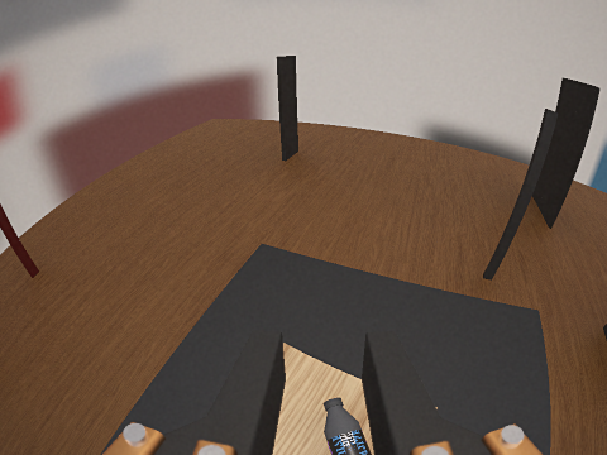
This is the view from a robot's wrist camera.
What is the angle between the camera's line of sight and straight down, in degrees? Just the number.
53
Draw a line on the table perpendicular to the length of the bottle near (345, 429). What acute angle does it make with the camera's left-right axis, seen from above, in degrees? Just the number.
11
